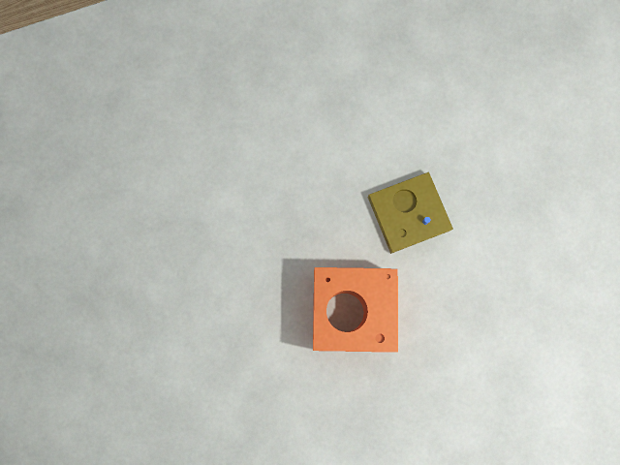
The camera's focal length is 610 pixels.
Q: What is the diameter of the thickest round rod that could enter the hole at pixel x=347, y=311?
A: approximately 3.7 cm
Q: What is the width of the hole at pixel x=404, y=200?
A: approximately 2.3 cm
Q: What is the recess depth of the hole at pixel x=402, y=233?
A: approximately 0.3 cm
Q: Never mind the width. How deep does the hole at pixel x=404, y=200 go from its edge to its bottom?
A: approximately 0.6 cm
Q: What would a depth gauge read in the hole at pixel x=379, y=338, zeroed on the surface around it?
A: approximately 0.4 cm
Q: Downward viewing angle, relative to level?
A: approximately 81°
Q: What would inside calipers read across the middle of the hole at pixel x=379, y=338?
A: approximately 0.8 cm
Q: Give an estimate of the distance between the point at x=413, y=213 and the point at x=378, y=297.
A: approximately 9.7 cm
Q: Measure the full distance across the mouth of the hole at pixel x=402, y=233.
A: approximately 0.8 cm
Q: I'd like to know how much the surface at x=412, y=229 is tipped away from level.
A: approximately 0°
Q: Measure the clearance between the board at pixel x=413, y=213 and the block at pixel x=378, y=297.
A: approximately 1.9 cm
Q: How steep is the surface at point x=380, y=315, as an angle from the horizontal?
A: approximately 0°
